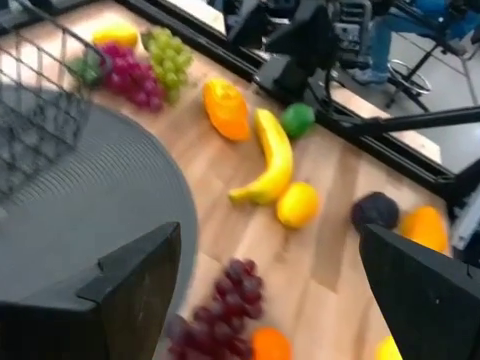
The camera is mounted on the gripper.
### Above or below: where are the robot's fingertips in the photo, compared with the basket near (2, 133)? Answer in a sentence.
In the photo, the robot's fingertips are below the basket near (2, 133).

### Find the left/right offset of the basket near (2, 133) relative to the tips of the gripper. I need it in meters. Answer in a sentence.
The left/right displacement of the basket near (2, 133) relative to the tool tip is 0.276 m to the left.

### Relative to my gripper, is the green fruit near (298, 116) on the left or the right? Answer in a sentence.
To reach the green fruit near (298, 116), the hand has to go right.

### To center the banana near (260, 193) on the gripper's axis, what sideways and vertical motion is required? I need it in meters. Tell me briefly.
Move 0.004 m to the right and 0.096 m down.

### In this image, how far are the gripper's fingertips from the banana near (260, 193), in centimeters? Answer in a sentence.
The distance separating the banana near (260, 193) from the fingertips is 29.8 cm.

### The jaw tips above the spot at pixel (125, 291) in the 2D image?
Yes.

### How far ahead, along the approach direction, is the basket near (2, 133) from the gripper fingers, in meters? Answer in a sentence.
In the pointing direction, the distance still to close between the jaws and the basket near (2, 133) is 0.246 m.

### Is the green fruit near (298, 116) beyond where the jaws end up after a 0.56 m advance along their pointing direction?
no

